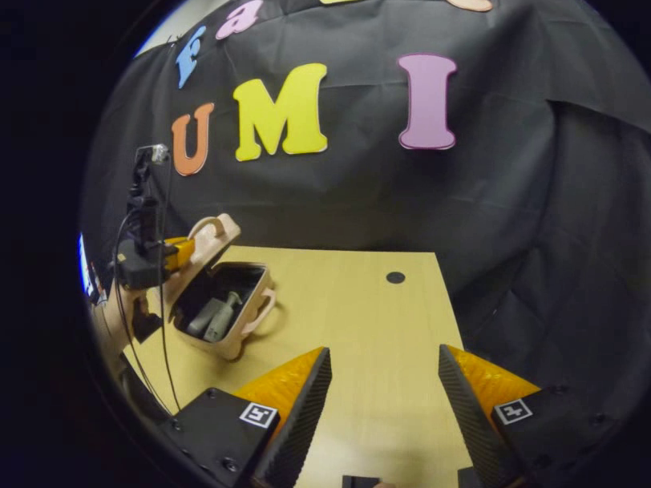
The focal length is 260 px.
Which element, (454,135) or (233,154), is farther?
(233,154)

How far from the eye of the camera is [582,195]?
0.504 metres

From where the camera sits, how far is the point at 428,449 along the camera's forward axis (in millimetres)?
290

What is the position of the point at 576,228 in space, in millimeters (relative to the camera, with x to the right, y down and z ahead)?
(778, -72, 547)

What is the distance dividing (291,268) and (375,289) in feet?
0.984

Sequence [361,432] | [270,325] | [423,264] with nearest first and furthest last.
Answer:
[361,432] → [270,325] → [423,264]

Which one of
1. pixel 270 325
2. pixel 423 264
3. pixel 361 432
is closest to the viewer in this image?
pixel 361 432

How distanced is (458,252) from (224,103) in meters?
1.023

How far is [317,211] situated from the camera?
2.856 feet

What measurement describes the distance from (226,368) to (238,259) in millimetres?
516

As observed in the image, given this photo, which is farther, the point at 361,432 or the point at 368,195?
the point at 368,195

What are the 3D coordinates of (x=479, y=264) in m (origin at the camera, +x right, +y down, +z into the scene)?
(0.560, 0.082, 0.846)

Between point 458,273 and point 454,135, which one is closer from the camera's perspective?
point 454,135

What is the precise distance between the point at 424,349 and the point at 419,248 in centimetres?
44.9

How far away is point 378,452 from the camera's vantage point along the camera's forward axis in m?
0.304

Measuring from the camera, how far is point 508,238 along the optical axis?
30.38 inches

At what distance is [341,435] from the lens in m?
0.349

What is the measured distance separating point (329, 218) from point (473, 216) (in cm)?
47.9

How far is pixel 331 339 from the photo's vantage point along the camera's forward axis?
0.579 metres

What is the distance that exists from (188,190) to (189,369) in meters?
0.771

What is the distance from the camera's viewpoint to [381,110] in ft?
2.144

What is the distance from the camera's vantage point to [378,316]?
62.6 cm

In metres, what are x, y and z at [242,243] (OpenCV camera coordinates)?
(-0.331, -0.008, 1.010)
